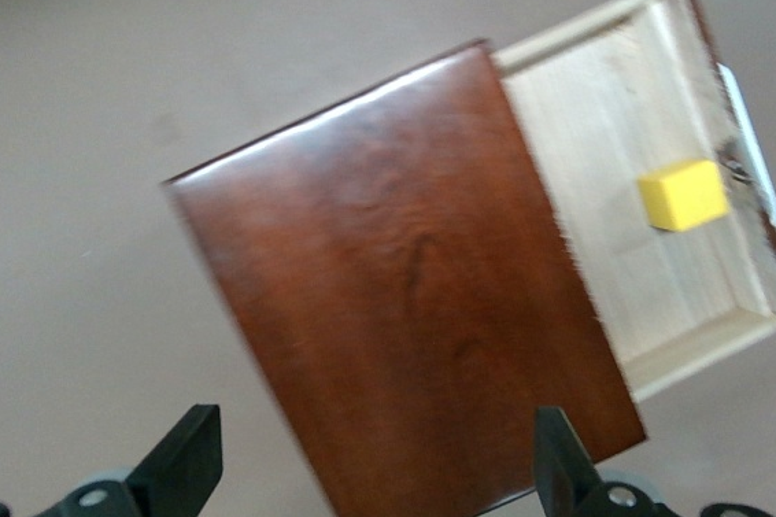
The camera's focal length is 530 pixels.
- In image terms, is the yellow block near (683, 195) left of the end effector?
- nope
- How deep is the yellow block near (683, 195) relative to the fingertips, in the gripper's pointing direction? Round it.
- 30 centimeters from the fingertips.
